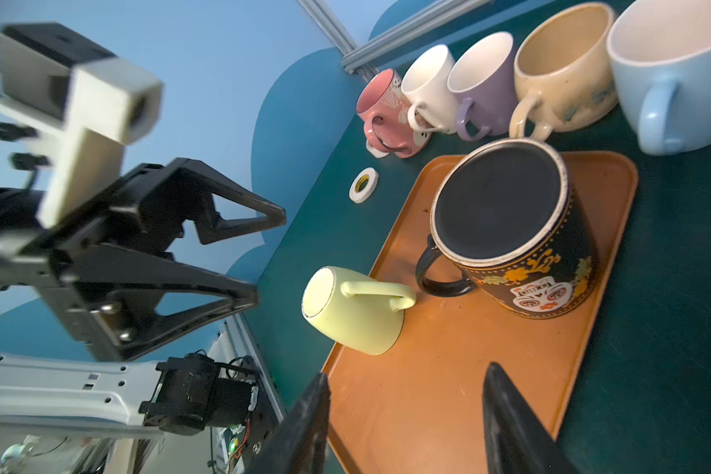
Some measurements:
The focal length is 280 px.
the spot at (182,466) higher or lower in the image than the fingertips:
lower
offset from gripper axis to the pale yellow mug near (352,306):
4.2cm to the left / 11.1cm down
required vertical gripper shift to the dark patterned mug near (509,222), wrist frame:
1.0cm up
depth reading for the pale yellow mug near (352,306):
29.5cm
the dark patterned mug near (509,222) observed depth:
18.4cm
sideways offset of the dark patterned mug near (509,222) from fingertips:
7.7cm to the right
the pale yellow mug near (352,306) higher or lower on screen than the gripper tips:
higher
